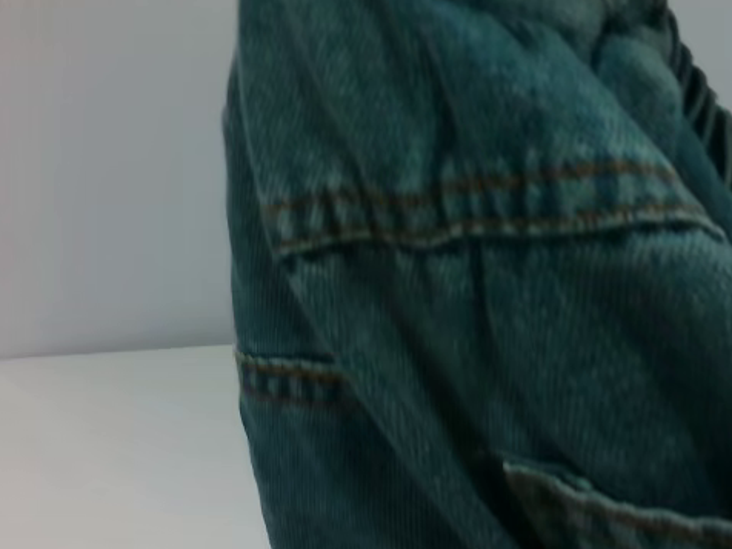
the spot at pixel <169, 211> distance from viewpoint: 42.7 inches
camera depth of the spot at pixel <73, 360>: 39.2 inches
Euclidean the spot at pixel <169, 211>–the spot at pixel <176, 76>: 6.1 inches
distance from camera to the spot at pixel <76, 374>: 36.7 inches
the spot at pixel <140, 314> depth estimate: 42.3 inches
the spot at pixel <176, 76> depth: 42.1 inches
